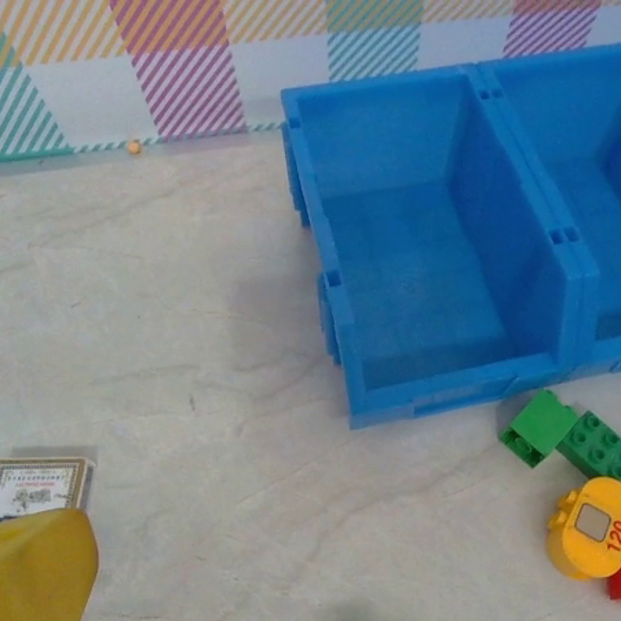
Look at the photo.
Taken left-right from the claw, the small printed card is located 8 inches left.
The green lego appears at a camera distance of 14 inches.
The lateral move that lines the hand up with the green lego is 5 inches right.
